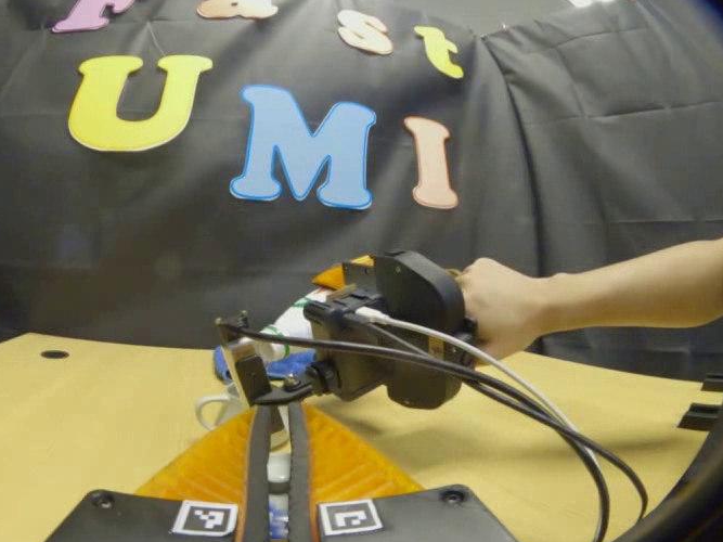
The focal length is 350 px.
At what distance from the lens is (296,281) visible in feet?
2.562

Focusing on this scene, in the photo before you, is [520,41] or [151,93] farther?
[520,41]

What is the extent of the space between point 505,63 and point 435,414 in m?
1.333

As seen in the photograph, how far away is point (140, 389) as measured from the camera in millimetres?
417

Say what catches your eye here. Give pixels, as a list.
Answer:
- teapot (216, 407)

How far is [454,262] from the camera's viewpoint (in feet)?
3.219

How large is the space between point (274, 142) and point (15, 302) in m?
0.749

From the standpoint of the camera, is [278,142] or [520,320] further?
[278,142]

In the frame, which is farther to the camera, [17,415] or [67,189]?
[67,189]

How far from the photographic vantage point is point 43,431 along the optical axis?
0.722ft

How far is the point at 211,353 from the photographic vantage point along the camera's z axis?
669mm

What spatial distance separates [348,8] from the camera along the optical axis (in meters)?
0.833

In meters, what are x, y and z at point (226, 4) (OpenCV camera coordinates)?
(-0.330, -0.888, 0.676)

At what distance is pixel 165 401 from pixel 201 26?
1005 millimetres

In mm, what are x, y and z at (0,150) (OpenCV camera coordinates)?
(-796, -316, 419)

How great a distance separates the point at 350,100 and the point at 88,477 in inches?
39.09

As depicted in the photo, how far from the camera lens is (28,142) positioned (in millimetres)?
459

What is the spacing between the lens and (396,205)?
891 mm
